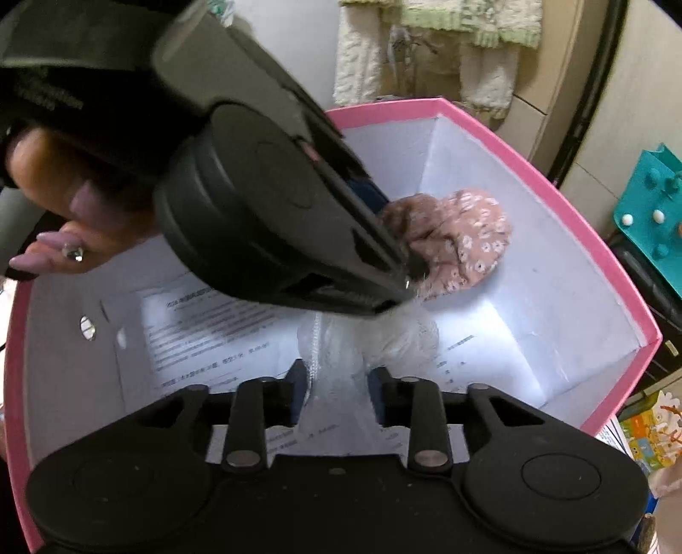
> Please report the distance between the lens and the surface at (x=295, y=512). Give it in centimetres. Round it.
5 centimetres
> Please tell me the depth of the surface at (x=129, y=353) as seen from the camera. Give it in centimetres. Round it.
19 centimetres
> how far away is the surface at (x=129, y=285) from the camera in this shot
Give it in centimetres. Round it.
19 centimetres
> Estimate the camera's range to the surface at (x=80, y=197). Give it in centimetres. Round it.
6 centimetres
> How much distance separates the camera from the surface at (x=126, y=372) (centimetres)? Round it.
18 centimetres
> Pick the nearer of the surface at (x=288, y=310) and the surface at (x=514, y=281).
the surface at (x=514, y=281)
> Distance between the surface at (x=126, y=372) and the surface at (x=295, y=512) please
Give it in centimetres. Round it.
20 centimetres
